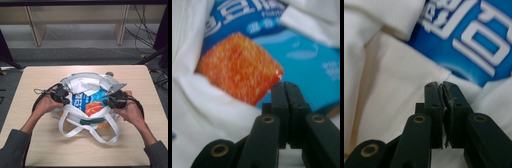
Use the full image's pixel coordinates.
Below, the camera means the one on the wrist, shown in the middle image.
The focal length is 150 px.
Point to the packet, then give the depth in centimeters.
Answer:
[310, 66], 12.7 centimeters

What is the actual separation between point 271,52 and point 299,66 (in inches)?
1.08

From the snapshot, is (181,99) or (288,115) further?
(181,99)

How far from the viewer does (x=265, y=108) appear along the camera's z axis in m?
0.09

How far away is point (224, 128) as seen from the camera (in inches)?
4.03

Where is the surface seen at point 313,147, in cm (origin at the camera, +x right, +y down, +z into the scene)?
(2.4, 2.6, 6.1)

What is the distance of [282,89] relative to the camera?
0.09 meters

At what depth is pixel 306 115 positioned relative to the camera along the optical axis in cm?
7.5

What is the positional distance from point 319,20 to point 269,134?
0.15 metres

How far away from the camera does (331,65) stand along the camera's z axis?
13.0 centimetres

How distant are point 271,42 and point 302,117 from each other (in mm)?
86

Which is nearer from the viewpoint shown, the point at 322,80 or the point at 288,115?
the point at 288,115

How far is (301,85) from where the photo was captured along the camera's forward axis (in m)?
0.11

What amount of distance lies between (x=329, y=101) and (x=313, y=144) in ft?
0.20

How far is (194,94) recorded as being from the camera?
122 millimetres

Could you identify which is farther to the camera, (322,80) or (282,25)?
(282,25)

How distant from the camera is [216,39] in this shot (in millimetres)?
161

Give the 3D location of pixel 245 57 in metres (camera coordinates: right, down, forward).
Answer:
(-0.009, -0.023, 0.137)
